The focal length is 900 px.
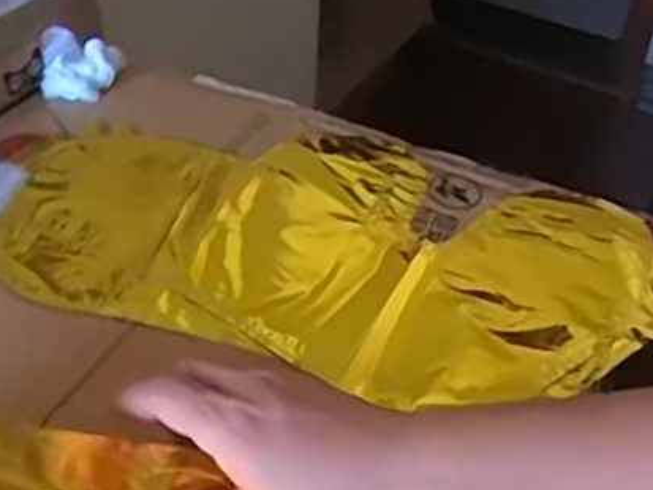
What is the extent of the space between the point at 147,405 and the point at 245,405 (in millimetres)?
50

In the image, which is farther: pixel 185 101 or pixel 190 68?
pixel 190 68

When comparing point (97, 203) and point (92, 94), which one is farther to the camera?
point (92, 94)

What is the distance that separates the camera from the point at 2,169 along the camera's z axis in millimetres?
619

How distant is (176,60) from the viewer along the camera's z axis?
1.33 m

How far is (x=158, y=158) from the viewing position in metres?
0.62

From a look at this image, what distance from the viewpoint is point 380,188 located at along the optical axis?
2.053 feet

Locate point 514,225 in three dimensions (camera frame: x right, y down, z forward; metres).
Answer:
(0.126, -0.013, 0.600)

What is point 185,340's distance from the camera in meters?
0.51

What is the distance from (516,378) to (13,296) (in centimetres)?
29.3

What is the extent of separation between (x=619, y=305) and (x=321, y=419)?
25.1 cm

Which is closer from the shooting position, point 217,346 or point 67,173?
point 217,346

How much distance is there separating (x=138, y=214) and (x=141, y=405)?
0.652 ft

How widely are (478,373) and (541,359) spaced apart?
40 millimetres

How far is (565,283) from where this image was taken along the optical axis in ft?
1.87

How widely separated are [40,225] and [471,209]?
0.949 ft

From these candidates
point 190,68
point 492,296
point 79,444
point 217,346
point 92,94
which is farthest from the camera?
point 190,68

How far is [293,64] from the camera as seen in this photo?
143.8 cm

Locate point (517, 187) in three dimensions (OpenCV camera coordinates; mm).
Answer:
(136, -41, 637)

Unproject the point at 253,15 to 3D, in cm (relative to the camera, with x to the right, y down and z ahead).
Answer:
(-11.0, -34.9, 135.0)

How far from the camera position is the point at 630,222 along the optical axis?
0.61 meters

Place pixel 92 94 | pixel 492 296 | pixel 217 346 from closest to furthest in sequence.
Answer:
pixel 217 346, pixel 492 296, pixel 92 94

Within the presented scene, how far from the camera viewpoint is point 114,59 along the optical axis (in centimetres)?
70.6
